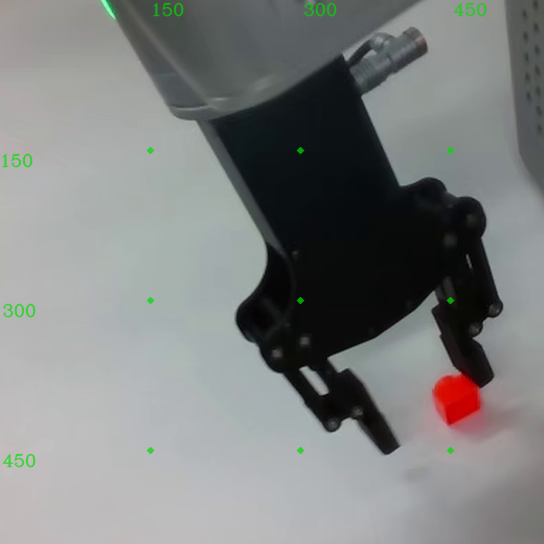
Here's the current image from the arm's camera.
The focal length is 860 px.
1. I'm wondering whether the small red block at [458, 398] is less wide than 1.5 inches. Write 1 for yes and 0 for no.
1
